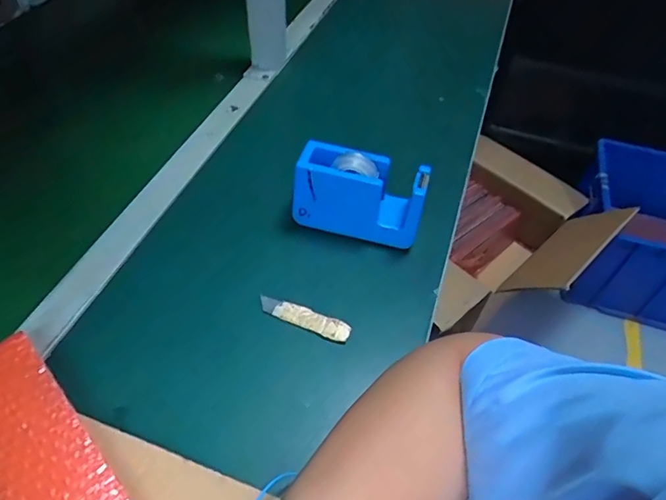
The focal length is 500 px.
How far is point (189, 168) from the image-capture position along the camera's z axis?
1.911 feet

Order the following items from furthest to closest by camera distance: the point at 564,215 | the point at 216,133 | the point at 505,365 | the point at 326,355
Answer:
1. the point at 564,215
2. the point at 216,133
3. the point at 326,355
4. the point at 505,365

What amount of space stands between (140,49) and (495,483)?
2.482 feet

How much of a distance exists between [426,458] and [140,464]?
0.204 m

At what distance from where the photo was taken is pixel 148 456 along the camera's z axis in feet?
1.203

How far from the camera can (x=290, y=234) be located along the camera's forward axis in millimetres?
527

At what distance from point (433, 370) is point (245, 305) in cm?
18.5

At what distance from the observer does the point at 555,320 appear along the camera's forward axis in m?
1.480

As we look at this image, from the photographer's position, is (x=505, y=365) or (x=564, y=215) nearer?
(x=505, y=365)

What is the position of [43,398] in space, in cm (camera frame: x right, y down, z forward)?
(-21.3, 10.9, 37.0)

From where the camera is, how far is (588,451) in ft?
0.816

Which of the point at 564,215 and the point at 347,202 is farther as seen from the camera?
the point at 564,215

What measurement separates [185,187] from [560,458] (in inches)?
18.07

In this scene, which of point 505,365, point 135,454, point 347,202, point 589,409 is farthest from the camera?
point 347,202

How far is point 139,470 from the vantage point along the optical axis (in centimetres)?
35.9

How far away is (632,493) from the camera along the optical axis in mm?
216

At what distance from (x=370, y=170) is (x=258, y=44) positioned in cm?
33.9

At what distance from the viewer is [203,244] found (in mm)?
517

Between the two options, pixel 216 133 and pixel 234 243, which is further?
pixel 216 133

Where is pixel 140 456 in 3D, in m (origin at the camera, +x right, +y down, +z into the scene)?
(-0.139, 0.150, 0.365)

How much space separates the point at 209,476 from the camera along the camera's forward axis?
0.363 meters

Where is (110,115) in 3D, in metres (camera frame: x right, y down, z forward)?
(-0.342, -0.207, 0.773)

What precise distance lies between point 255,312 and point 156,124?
43.1cm
